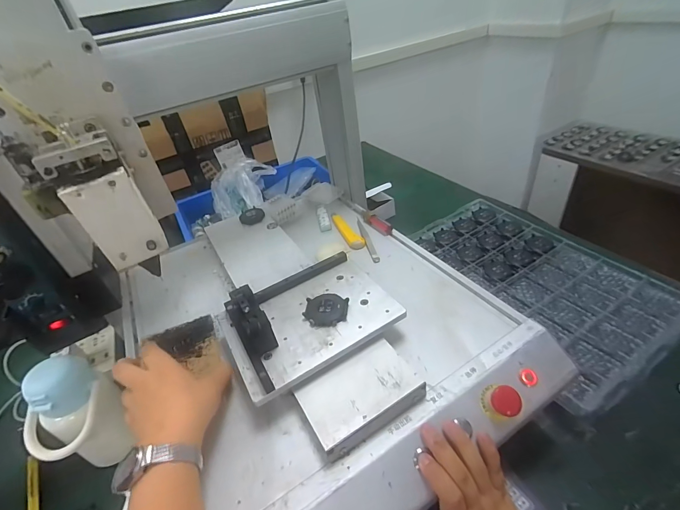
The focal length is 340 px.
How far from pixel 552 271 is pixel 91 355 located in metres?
0.865

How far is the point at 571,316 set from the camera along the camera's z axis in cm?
55.9

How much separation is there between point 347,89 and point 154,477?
57.2 centimetres

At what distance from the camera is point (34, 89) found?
0.318m

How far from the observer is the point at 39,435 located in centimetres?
42.9

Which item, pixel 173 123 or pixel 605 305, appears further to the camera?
pixel 173 123

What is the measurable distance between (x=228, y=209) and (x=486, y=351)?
2.325 feet

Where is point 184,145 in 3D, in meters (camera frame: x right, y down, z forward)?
(-0.408, -0.288, 0.898)

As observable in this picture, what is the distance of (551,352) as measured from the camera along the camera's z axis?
39.7 centimetres

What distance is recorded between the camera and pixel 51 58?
1.038 ft

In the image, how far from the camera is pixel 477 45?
1.267m

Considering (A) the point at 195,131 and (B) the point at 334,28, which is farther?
(A) the point at 195,131

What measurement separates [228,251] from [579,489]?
1.916 ft

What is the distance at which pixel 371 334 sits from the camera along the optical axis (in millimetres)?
394

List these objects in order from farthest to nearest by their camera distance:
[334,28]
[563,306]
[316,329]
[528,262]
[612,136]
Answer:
[612,136]
[528,262]
[563,306]
[334,28]
[316,329]

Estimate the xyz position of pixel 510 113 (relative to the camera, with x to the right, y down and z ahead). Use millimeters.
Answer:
(623, -517, 1254)

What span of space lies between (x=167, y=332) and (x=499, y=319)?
44.2cm

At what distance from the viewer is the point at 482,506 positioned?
0.318 m

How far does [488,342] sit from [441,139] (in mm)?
1288

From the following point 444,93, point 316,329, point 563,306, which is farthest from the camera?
point 444,93

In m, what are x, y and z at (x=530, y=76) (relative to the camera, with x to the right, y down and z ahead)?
(0.650, -0.609, 1.167)

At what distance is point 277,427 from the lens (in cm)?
36.1

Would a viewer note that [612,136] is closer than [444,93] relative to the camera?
Yes
